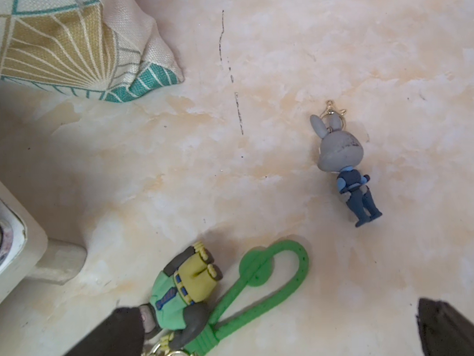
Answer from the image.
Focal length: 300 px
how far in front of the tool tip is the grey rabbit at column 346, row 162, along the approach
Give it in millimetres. Still 131 millimetres.
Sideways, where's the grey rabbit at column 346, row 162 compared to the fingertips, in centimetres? For the grey rabbit at column 346, row 162: 4.7 centimetres right.
